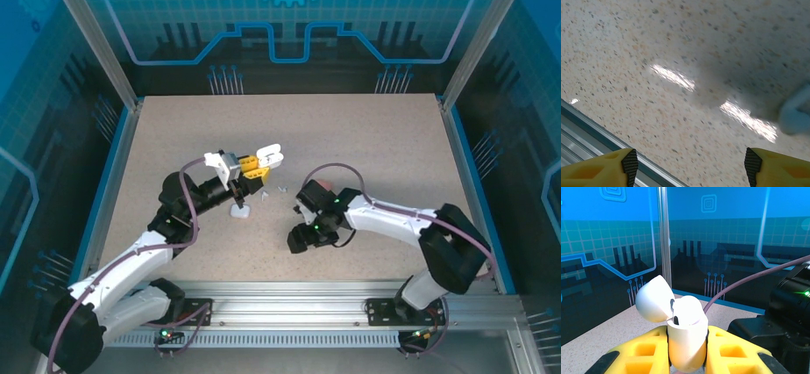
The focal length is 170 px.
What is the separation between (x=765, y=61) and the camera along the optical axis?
99mm

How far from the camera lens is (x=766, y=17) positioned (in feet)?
0.300

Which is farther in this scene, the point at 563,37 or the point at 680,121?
the point at 563,37

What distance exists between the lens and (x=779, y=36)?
3.61 inches

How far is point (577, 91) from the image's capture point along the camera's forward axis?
182mm

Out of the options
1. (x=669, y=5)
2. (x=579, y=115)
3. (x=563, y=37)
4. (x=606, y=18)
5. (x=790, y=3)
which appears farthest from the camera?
(x=579, y=115)

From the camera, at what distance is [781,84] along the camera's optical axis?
0.100 meters

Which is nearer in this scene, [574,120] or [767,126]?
[767,126]

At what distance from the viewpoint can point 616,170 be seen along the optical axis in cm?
6.9

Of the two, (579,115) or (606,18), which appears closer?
(606,18)

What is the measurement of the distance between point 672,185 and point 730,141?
0.095 m

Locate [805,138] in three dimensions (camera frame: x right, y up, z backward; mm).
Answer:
(78, -29, -104)

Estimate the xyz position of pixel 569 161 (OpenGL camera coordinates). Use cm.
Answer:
(-17.4, -10.2, -24.7)

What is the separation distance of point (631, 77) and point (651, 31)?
4.5cm

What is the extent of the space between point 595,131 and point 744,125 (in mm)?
181

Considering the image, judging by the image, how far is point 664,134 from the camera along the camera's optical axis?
0.151 meters

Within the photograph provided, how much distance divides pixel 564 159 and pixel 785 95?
30.5cm

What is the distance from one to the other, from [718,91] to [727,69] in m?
0.017

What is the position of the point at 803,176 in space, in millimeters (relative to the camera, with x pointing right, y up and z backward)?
(49, -34, -66)

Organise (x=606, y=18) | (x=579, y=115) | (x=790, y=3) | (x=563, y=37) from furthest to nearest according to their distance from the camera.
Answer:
(x=579, y=115) > (x=563, y=37) > (x=606, y=18) > (x=790, y=3)

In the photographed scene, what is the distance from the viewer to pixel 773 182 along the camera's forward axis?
0.063 metres

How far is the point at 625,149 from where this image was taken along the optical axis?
0.283 feet

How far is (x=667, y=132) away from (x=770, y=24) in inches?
4.46
